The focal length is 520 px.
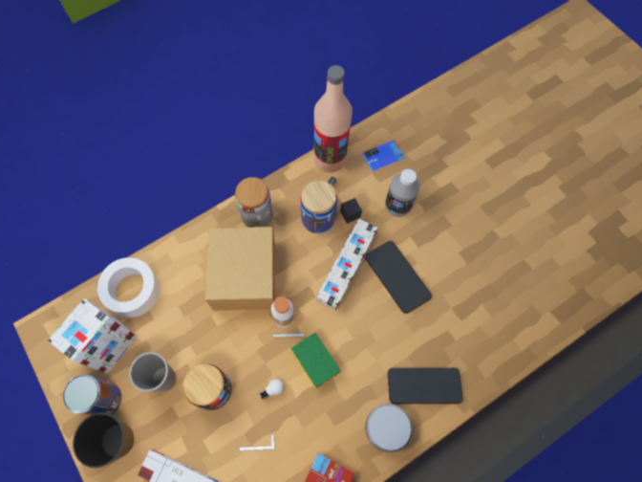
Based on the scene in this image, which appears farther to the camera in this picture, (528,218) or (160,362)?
(528,218)

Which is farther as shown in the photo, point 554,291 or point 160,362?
point 554,291

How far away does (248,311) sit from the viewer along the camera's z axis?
1.079m

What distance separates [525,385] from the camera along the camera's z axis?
1.082m

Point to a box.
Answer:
[347,265]

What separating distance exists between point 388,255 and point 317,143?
0.285 metres

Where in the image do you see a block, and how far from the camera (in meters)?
(351, 210), 1.124 meters

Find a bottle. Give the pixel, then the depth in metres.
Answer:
[402, 193], 1.074 metres

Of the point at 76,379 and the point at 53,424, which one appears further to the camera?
the point at 53,424

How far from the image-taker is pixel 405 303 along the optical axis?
108.4cm

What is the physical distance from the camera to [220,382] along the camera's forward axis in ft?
3.048

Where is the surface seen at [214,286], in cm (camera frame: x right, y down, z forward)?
(-21.0, 8.9, 100.9)

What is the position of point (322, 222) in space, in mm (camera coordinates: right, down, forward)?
(2, -39, 1085)

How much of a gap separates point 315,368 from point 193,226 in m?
0.418

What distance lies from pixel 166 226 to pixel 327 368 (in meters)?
1.111

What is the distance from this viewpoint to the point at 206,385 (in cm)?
92.6

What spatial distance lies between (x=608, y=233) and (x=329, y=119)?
662 millimetres

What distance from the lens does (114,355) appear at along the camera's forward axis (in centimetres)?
100.4

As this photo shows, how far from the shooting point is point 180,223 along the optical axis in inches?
75.18

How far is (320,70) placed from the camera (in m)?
2.180
